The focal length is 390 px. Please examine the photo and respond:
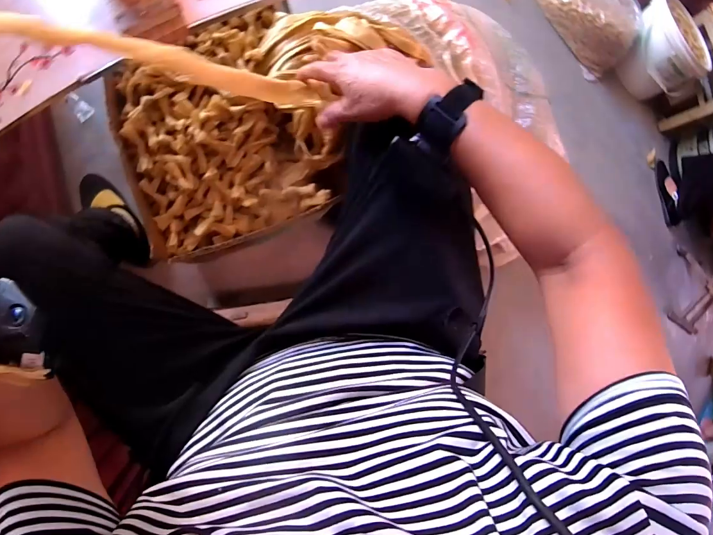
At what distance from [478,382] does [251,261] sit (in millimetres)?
541

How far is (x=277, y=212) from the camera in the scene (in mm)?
559

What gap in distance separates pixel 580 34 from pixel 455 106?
42.78 inches

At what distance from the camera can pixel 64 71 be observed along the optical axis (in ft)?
0.866

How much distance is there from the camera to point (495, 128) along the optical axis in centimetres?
28.8

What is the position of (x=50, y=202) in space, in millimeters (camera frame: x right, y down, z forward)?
(-631, -126, 631)

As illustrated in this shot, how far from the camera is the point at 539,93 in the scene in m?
0.613

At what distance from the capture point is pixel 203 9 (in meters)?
0.293

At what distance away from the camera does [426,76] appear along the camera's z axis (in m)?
0.318

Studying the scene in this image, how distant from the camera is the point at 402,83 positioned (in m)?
0.317

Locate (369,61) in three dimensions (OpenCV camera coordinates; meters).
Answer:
(0.019, -0.194, 0.340)

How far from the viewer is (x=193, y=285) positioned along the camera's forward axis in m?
0.742

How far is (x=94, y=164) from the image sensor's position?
72.3cm

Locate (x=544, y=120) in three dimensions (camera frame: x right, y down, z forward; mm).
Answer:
(357, -251, 626)
